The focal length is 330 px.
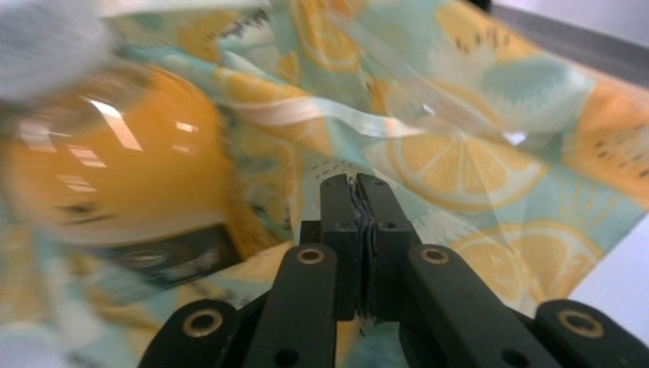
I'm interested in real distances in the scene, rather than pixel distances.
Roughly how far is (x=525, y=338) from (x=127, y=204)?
3.53 inches

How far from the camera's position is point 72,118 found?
0.254ft

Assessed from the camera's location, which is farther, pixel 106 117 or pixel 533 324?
pixel 106 117

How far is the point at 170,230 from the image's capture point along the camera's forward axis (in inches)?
3.82

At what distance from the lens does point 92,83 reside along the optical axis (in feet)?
0.26

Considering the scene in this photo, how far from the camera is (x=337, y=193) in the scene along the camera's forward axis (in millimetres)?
95

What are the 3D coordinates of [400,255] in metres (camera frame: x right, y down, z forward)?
(0.017, 0.016, 0.076)

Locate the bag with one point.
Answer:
(475,154)

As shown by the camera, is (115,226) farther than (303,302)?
Yes

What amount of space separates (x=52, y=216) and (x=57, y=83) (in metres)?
0.03

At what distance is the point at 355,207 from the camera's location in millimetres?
91

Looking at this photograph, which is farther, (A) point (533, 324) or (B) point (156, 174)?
(B) point (156, 174)

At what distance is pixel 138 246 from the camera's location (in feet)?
0.31

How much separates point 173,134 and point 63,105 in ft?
0.08

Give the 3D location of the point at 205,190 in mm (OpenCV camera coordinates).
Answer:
(-35, 2, 100)

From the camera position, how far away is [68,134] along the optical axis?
0.253 ft

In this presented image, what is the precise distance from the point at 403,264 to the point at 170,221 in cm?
6.6

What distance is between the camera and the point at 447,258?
0.07 meters
